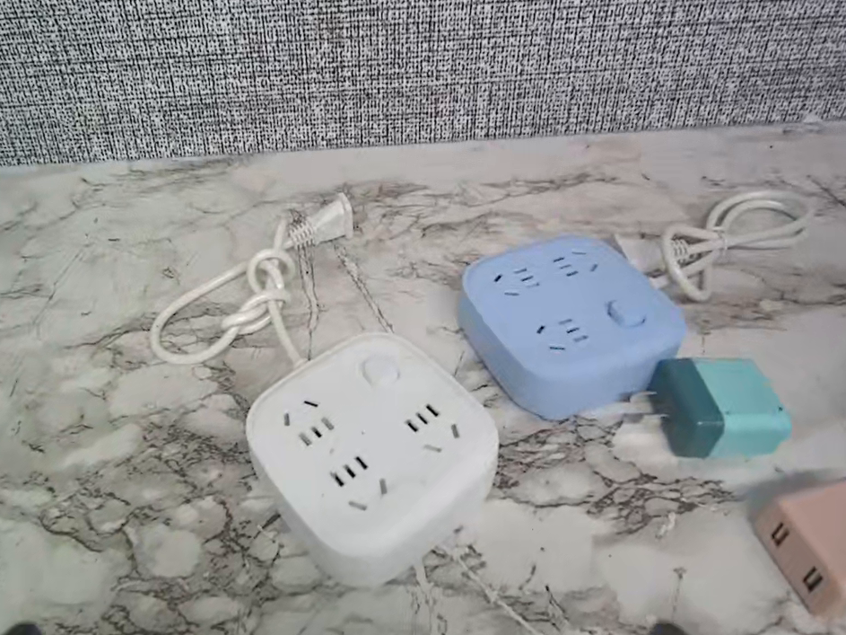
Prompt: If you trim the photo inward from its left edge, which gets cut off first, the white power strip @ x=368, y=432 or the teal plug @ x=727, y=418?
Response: the white power strip

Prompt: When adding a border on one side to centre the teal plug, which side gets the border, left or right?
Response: right

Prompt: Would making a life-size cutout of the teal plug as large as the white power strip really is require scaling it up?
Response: yes

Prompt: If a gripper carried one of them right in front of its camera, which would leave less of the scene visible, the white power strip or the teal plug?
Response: the white power strip

